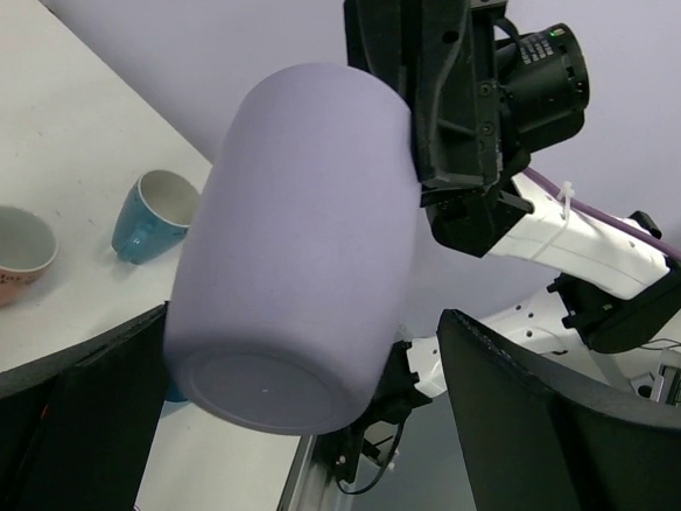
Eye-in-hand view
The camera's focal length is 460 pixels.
- To drag a cursor across this photo from the blue cup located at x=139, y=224 to the salmon-pink mug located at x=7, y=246, which way would you move the mouse, left or right?
- left
- Tap the blue cup on its right side, camera view. Does the blue cup end up closer or farther, relative to the salmon-pink mug?
- closer
